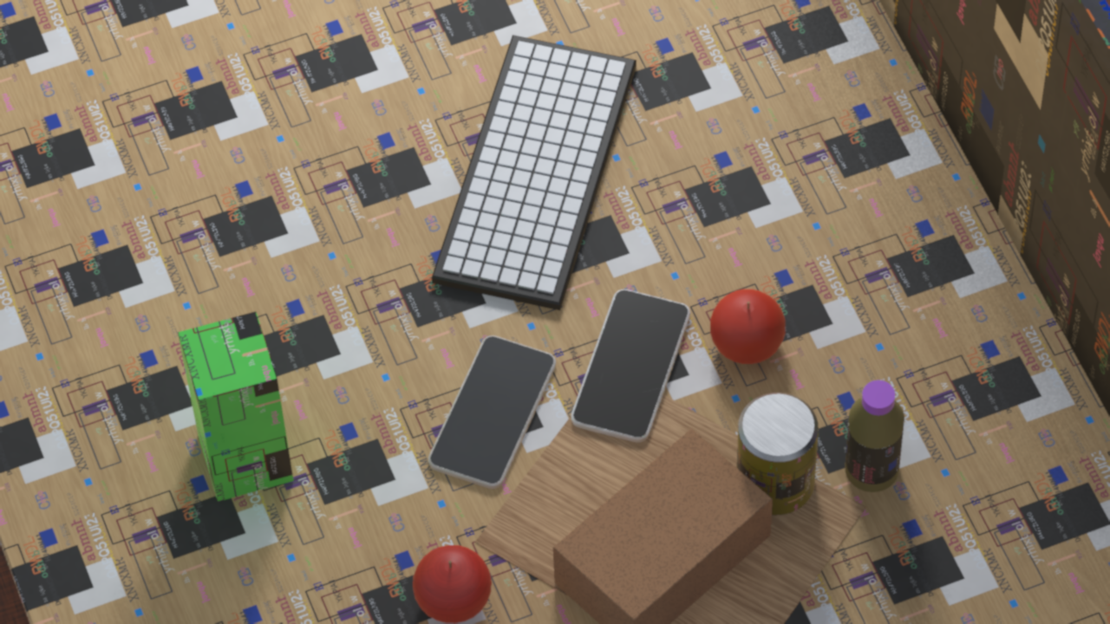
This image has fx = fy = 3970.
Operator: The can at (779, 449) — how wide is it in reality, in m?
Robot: Probably around 0.07 m.
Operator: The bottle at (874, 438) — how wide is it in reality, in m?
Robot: Probably around 0.05 m.
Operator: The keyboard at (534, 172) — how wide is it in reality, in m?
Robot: Probably around 0.13 m.
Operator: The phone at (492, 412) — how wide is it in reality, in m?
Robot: Probably around 0.08 m.
